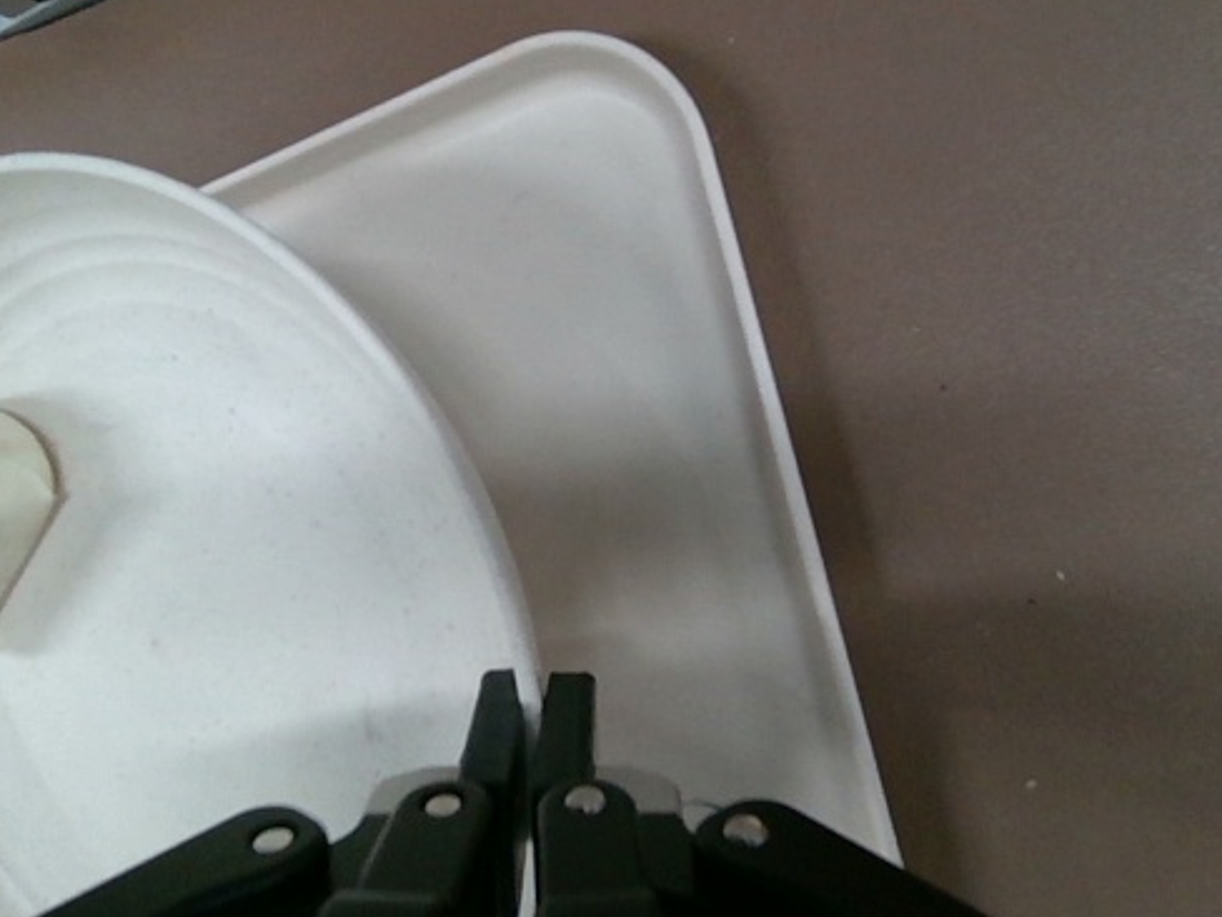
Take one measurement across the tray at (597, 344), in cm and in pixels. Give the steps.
Real size ≈ 16.6 cm
Edges: (413, 90), (878, 767)
Size in the image = √((878 − 413)² + (767 − 90)²) = 821 px
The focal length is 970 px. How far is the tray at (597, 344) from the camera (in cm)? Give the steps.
Depth = focal length × real size / size in the image = 970 × 16.6 / 821 = 19.6 cm
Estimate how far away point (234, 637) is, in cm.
20.3
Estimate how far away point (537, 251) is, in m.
0.21
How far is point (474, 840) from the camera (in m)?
0.11
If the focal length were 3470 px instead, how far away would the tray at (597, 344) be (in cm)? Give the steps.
Depth = focal length × real size / size in the image = 3470 × 16.6 / 821 = 70.2 cm
